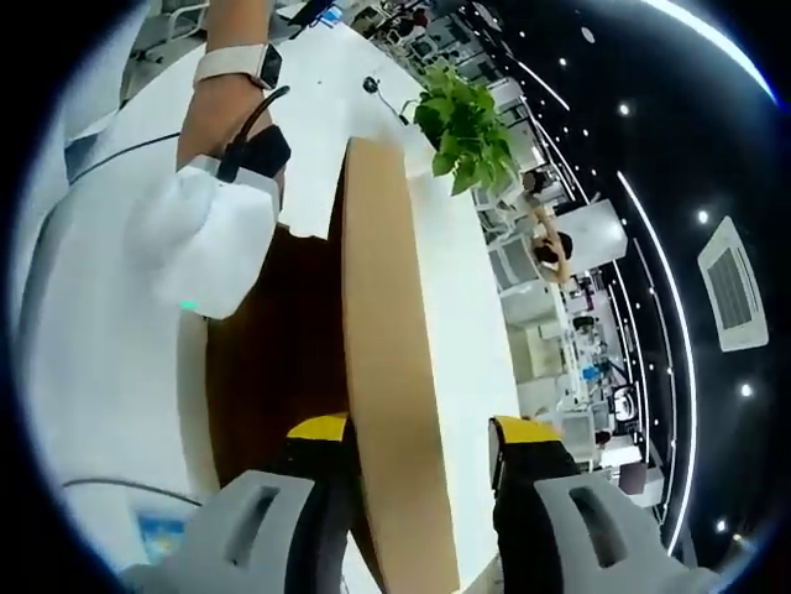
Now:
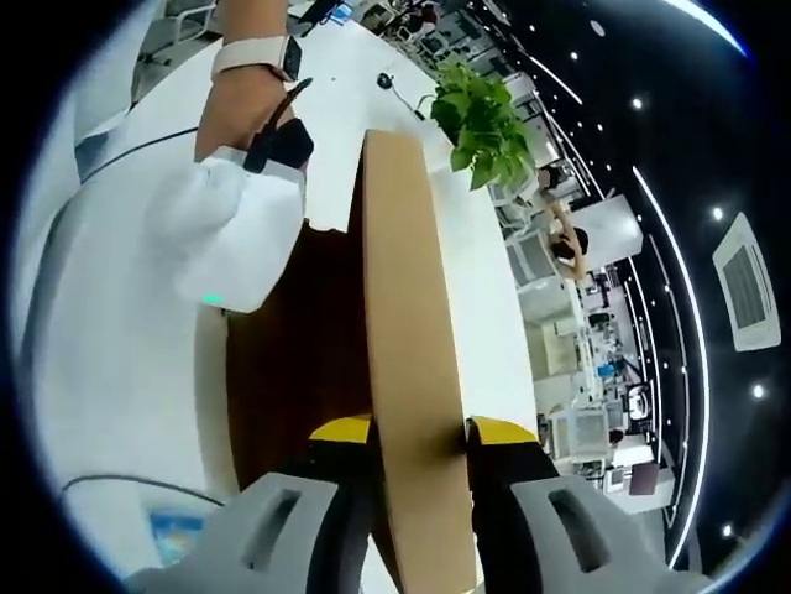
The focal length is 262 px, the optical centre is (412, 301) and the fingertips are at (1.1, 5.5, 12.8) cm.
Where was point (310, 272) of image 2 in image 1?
[288, 279]
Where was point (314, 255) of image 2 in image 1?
[294, 262]
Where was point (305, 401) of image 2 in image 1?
[284, 405]
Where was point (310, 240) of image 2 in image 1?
[290, 247]
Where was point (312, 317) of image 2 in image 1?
[290, 323]
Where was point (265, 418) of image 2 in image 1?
[244, 422]
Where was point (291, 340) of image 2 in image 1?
[269, 346]
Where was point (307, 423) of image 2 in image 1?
[286, 427]
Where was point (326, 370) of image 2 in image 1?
[304, 375]
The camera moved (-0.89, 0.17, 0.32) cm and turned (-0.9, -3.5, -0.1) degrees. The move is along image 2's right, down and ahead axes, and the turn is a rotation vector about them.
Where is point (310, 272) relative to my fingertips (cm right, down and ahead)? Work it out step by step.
Same point in image 1: (288, 279)
Lens distortion: small
Corrected for the turn = (288, 279) rotated by (0.9, 3.5, 0.1) degrees = (307, 275)
Shift in x = 307 - 310 = -3 px, too small to triangulate
Depth by eye: about 28.9 cm
Right of the camera: about -12.0 cm
Down from the camera: about -3.4 cm
From the fingertips = (right, down, depth) - fingertips = (-12.0, -3.4, 28.9) - (1.1, 5.5, 12.8) = (-13.1, -8.9, 16.1) cm
Is that point where the fingertips would close? no
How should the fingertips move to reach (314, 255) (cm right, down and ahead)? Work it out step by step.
Same point in image 1: (294, 262)
Lens distortion: small
Corrected for the turn = (294, 262) rotated by (0.9, 3.5, 0.1) degrees = (313, 259)
Shift in y = 259 - 255 = 4 px, too small to triangulate
Depth by eye: about 28.6 cm
Right of the camera: about -11.4 cm
Down from the camera: about -5.4 cm
From the fingertips = (right, down, depth) - fingertips = (-11.4, -5.4, 28.6) - (1.1, 5.5, 12.8) = (-12.5, -10.9, 15.8) cm
Is that point where the fingertips would close? no
